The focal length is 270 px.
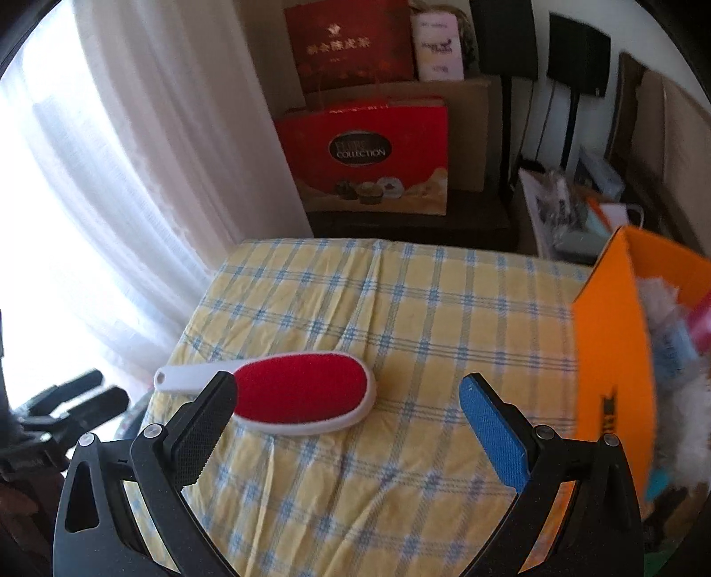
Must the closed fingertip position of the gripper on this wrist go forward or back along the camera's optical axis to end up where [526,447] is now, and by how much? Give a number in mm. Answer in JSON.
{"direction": "back", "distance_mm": 74}

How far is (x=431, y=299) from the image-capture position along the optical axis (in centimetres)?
21.5

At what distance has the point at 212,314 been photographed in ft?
0.835

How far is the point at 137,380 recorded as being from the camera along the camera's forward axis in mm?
377

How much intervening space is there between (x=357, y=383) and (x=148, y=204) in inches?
11.36

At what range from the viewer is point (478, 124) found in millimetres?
426

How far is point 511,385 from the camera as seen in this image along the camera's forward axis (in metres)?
0.161

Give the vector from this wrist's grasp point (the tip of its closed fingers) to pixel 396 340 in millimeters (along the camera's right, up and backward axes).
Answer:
(34, 2, -72)

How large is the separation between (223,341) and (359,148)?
0.402 meters

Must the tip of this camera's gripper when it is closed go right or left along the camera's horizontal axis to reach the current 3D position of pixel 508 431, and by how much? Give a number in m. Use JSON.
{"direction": "right", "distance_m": 0.047}

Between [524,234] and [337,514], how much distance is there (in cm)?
54.8

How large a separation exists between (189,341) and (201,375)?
0.209ft

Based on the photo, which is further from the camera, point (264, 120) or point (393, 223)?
point (393, 223)

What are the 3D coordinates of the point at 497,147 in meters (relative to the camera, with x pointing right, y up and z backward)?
(0.428, 0.425, -0.619)

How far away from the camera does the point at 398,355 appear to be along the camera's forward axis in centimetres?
19.4

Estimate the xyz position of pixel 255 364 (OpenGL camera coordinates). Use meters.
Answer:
(-0.066, -0.050, -0.183)

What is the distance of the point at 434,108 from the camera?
0.350 m

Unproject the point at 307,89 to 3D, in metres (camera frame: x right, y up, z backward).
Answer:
(-0.082, 0.409, -0.429)

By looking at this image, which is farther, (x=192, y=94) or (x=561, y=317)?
(x=192, y=94)

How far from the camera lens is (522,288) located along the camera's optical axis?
7.96 inches

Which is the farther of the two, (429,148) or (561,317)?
(429,148)

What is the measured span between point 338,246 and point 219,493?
0.248 metres

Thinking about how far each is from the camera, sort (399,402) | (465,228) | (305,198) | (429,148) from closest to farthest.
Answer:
(399,402)
(429,148)
(465,228)
(305,198)

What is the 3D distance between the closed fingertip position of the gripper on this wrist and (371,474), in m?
0.081

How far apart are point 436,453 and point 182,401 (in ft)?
0.706

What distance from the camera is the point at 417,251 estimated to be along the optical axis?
0.811 ft

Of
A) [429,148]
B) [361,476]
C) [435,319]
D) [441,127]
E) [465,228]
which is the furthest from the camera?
[465,228]
